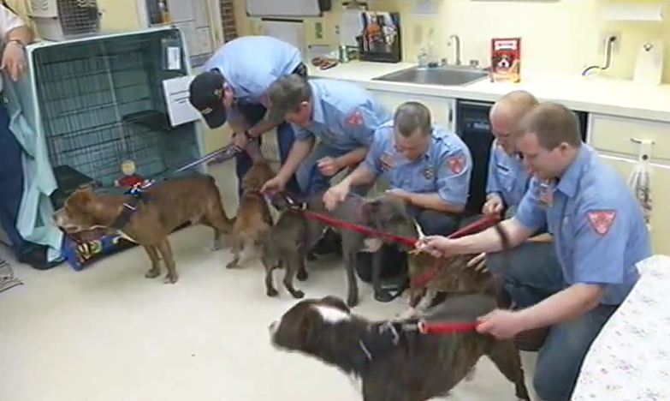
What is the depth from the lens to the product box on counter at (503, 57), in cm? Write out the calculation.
Edge pixels: (505, 37), (505, 80)
Physical size across the view ≈ 21.6 cm
Size in pixels = 80 − 37 = 43 px
Focal length ≈ 650 px
Distance = focal length × physical size ÷ size in pixels = 650 × 21.6 ÷ 43 = 326.5 cm
